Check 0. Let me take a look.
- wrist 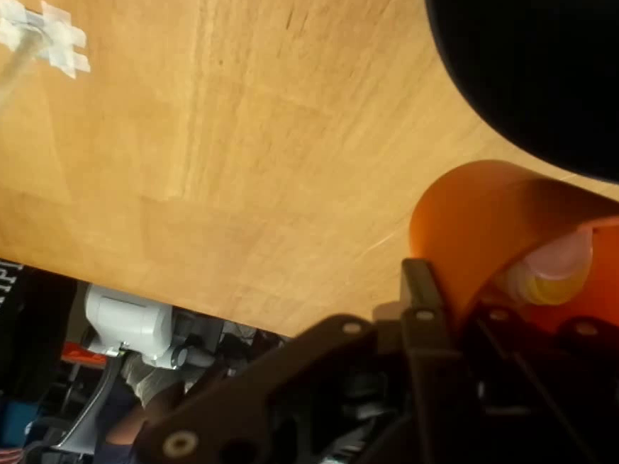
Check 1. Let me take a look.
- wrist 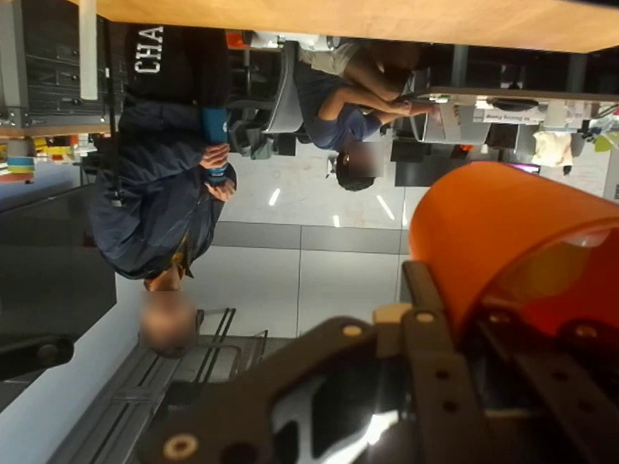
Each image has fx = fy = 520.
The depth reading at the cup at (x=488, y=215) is 14.1 cm.
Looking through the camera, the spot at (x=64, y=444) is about 335.2 cm away.
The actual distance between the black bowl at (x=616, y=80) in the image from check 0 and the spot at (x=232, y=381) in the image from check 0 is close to 16.4 cm.
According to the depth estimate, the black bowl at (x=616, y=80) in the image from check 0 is 17.6 cm from the camera.
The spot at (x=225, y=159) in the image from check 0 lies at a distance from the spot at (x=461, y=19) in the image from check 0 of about 20.6 cm.
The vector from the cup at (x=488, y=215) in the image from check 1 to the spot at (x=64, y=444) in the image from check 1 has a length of 382.3 cm.
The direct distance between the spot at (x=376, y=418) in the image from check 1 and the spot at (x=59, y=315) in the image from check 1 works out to 337.6 cm.
